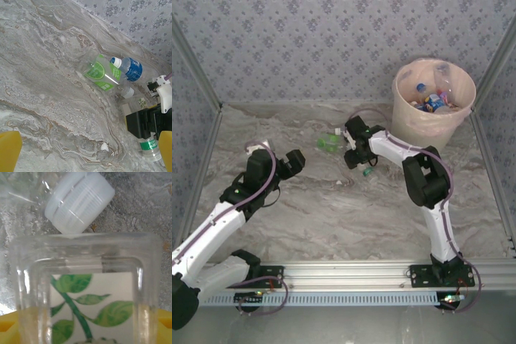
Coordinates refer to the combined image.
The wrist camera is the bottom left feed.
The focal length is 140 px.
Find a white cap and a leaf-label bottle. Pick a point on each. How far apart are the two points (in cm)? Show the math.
White cap: at (79, 200), depth: about 5.4 cm
Leaf-label bottle: at (91, 304), depth: about 4.8 cm
Gap in the image plane: about 3.8 cm
Depth gap = 5.4 - 4.8 = 0.6 cm
Distance = sqrt(gap in the image plane^2 + depth gap^2) = sqrt(3.8^2 + 0.6^2) = 3.8 cm
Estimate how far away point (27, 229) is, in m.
0.10
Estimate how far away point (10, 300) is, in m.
0.10
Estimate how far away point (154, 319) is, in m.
0.07
